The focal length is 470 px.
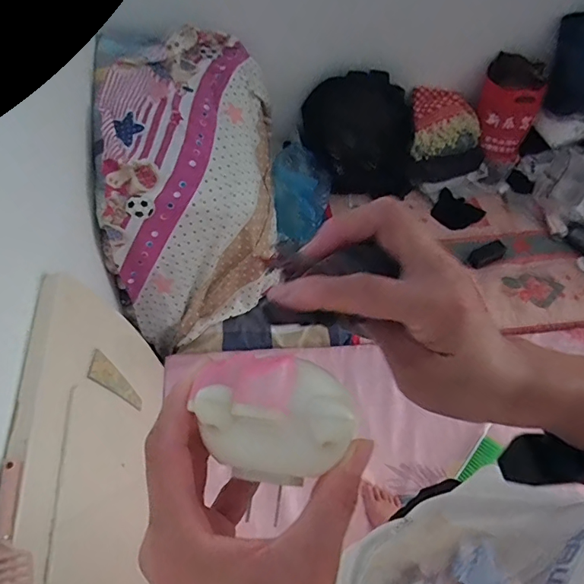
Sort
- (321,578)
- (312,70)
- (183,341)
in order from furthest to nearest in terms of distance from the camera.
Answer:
1. (312,70)
2. (183,341)
3. (321,578)

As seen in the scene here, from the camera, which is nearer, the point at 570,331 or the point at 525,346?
the point at 525,346

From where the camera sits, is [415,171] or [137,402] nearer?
[137,402]

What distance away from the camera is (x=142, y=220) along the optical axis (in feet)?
4.02

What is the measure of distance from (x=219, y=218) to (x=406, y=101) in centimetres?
89.9

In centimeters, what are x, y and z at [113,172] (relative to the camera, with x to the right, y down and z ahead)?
(-45.9, -30.9, 120.1)

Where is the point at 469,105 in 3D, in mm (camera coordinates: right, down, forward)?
(653, -687, 1714)

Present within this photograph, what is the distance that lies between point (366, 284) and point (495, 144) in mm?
1825

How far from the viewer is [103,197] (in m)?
1.23

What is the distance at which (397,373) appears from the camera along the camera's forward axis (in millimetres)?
244

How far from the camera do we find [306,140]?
1.82 m

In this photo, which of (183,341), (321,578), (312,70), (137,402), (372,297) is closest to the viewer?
(321,578)

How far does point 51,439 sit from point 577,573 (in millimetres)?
777

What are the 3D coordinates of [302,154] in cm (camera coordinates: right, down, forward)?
(3.6, -47.9, 162.6)

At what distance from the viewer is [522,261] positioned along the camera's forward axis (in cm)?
173.9

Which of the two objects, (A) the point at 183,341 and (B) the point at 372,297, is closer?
(B) the point at 372,297

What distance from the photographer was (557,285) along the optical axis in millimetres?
1673

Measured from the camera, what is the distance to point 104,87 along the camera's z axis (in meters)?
1.28

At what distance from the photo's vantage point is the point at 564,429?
0.28 metres

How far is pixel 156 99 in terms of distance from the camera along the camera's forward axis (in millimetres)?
1292

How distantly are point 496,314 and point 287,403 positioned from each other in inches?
64.30

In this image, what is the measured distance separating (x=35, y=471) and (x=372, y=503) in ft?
2.76

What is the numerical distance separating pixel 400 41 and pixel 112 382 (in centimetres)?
137.1
